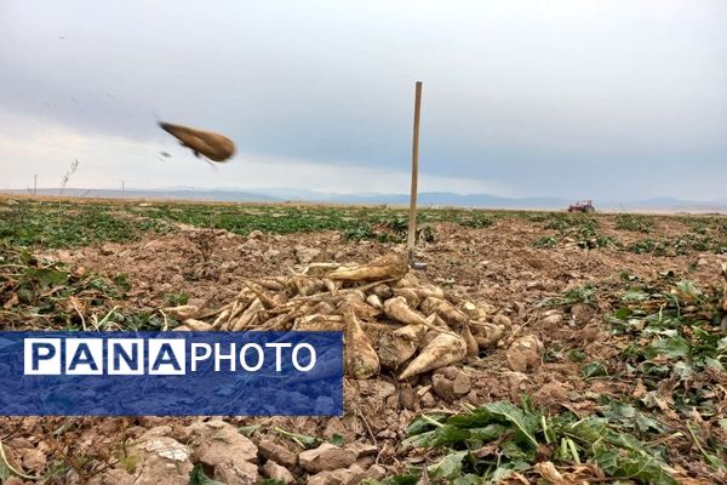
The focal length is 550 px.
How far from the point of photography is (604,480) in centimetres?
205

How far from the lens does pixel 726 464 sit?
2453 millimetres

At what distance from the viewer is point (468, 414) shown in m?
2.68

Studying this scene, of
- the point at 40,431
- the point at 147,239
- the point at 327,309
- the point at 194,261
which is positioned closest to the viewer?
the point at 40,431

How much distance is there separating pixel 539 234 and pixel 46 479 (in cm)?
1264

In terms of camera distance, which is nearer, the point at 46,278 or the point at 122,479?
the point at 122,479

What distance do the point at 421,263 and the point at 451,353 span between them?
3.39 m

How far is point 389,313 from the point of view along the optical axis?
4.21m

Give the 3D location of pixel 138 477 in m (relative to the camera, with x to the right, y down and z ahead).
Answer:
(-0.94, 0.98, 2.28)

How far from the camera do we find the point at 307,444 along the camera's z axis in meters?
2.82

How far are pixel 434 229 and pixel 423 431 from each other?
9844 millimetres

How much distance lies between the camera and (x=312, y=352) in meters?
3.74

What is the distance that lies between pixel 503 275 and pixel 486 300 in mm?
1366

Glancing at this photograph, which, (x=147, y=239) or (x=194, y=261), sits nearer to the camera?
(x=194, y=261)

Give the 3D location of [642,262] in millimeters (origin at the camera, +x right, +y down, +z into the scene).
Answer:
(4687, 336, 9164)

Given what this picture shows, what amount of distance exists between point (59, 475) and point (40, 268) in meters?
3.02

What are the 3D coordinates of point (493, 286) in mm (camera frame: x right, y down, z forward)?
(1519, 516, 6367)

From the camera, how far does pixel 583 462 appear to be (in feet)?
7.35

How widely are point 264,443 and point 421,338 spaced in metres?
1.56

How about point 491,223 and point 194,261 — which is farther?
point 491,223

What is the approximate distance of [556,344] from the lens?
4426mm

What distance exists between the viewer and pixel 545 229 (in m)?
15.0

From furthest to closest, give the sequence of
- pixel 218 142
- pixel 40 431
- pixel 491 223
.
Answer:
pixel 491 223 → pixel 218 142 → pixel 40 431
